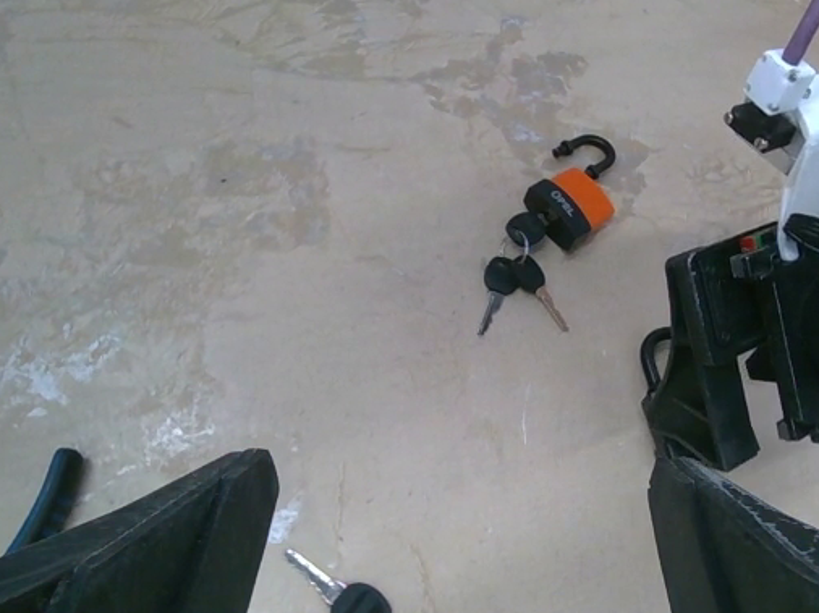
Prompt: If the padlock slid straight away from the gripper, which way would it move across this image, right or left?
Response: right

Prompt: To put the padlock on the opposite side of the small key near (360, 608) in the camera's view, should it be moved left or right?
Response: left

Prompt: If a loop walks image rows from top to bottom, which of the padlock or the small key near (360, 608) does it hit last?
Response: the small key

